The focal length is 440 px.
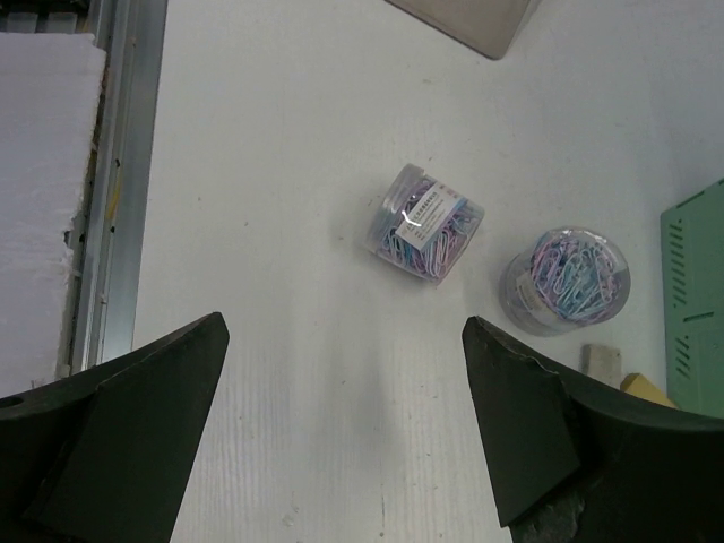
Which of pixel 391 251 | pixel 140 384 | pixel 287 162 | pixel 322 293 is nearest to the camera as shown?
pixel 140 384

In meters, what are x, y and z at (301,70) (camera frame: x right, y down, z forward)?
(-0.047, -0.159, 0.339)

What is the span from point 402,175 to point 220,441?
0.632 ft

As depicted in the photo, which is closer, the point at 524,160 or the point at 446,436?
the point at 446,436

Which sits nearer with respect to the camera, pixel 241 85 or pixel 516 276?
pixel 516 276

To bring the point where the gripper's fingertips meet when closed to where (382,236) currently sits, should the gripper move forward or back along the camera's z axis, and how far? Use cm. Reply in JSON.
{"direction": "forward", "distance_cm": 11.1}

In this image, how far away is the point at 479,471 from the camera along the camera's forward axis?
0.269m

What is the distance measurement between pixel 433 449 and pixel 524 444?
186mm

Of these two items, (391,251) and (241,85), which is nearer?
(391,251)

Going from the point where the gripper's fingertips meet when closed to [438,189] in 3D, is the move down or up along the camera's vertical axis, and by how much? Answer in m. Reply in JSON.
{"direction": "up", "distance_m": 0.068}

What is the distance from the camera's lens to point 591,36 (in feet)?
1.175

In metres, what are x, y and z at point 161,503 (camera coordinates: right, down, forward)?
(-0.048, 0.054, 0.105)

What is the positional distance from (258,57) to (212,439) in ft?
0.915

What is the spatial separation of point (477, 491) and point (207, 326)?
8.21 inches

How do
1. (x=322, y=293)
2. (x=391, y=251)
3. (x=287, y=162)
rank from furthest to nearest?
(x=287, y=162) → (x=322, y=293) → (x=391, y=251)

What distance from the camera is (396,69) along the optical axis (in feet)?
1.123

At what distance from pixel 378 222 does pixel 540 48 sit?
0.738 ft

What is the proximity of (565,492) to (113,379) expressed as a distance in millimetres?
90

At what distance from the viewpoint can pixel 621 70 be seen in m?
0.351

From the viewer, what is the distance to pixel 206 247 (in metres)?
0.299

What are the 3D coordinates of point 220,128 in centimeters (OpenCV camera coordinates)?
(-10.4, -10.9, 32.3)

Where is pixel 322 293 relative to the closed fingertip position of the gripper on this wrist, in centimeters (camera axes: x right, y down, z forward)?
(-2.0, -0.6, 14.4)

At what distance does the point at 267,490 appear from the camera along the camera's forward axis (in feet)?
0.855

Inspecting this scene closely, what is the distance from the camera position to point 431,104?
33.5cm

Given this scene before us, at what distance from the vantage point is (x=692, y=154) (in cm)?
33.3

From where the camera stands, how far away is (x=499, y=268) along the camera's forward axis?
0.995 ft

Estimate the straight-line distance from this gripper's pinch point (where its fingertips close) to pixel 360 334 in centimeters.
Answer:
14.0
